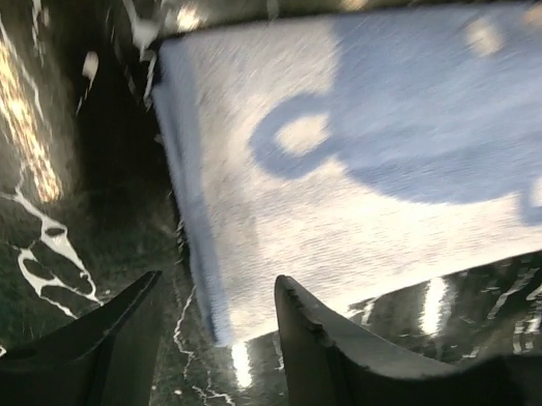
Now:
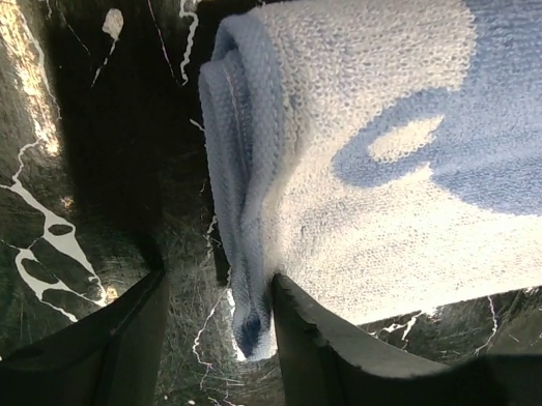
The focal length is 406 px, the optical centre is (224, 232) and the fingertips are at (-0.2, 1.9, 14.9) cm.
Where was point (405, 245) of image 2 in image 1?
[342, 234]
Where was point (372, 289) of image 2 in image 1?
[325, 276]
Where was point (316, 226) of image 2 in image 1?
[260, 217]
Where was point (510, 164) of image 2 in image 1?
[411, 162]
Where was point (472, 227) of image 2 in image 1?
[395, 216]
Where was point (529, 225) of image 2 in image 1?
[443, 213]
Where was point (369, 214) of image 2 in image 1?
[302, 206]
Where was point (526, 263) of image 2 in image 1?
[451, 246]
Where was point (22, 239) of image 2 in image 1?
[23, 241]
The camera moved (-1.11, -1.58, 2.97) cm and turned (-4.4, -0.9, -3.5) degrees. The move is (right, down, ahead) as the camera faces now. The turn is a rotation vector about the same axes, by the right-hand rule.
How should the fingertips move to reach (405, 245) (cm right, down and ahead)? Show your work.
Same point in image 1: (342, 234)
Lens distortion: small
With the camera's turn undone = (342, 234) rotated by (4.4, 0.9, 3.5) degrees = (350, 210)
Shift in x = 350 - 405 = -55 px
Pixels from centre = 350 - 224 = 126 px
Depth = (focal length · move right - pixels from centre · move ahead) / shift = (406 · (-1.11) - 126 · 2.97) / (-55) = (-450.66 - 374.22) / (-55) = -824.88 / (-55) = 15.0 cm
Right of the camera = (x - centre x) · depth / focal length = (405 - 224) · 15.0 / 406 = 6.7 cm
Down from the camera = (y - centre y) · depth / focal length = (245 - 232) · 15.0 / 406 = 0.5 cm
Offset = (right, down, depth) - fingertips = (6.7, 0.5, 15.0) - (-0.2, 1.9, 14.9) = (6.9, -1.4, 0.1) cm
Between the fingers? no
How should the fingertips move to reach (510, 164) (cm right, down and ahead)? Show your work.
Same point in image 1: (411, 162)
Lens distortion: small
With the camera's turn undone = (411, 162) rotated by (4.4, 0.9, 3.5) degrees = (427, 141)
Shift in x = 427 - 510 = -83 px
Pixels from centre = 427 - 224 = 203 px
Depth = (focal length · move right - pixels from centre · move ahead) / shift = (406 · (-1.11) - 203 · 2.97) / (-83) = (-450.66 - 602.91) / (-83) = -1053.57 / (-83) = 12.7 cm
Right of the camera ≈ 9.1 cm
Down from the camera ≈ -2.2 cm
Offset = (right, down, depth) - fingertips = (9.1, -2.2, 12.7) - (-0.2, 1.9, 14.9) = (9.3, -4.1, -2.2) cm
Between the fingers? no
